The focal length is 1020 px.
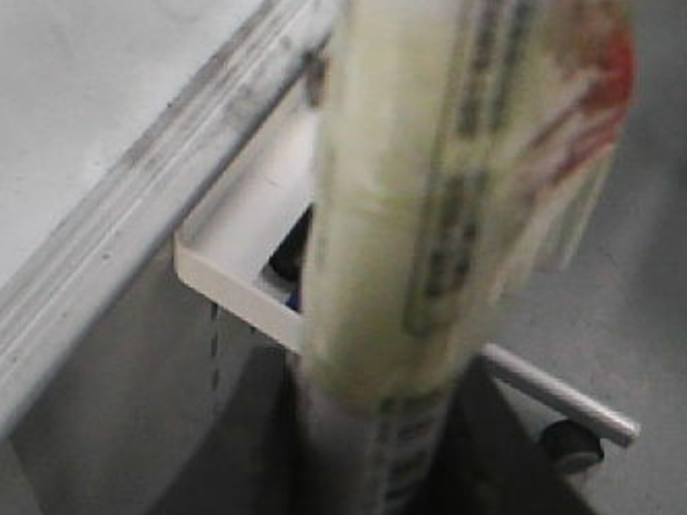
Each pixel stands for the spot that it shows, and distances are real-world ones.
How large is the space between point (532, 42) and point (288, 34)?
19.8 cm

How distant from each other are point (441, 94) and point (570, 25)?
38 mm

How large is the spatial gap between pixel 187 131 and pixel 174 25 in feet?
0.084

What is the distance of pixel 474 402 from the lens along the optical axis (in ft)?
0.327

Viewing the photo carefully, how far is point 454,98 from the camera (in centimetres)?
7.1

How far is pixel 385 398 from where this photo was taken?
9.2 centimetres

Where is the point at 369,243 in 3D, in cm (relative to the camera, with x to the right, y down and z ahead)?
(0.2, -0.1, 8.1)

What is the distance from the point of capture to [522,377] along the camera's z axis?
1.160m

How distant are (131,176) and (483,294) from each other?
5.95 inches

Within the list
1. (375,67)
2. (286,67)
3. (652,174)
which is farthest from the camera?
(652,174)

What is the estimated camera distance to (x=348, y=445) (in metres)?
0.096

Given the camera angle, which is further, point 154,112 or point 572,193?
point 154,112

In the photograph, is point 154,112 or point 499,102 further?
point 154,112

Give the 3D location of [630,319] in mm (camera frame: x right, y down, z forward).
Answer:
(358, 76, 1288)

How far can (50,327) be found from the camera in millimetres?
212

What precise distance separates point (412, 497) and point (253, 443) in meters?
0.019

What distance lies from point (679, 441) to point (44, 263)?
1.132 metres

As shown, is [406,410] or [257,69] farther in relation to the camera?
[257,69]

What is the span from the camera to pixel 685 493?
1197 mm

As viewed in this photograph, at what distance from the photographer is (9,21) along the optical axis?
206mm

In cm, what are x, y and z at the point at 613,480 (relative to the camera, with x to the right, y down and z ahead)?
(30.4, 24.9, 118.8)

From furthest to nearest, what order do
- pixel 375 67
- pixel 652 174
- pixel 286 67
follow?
pixel 652 174, pixel 286 67, pixel 375 67

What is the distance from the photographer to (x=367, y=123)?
0.074 metres
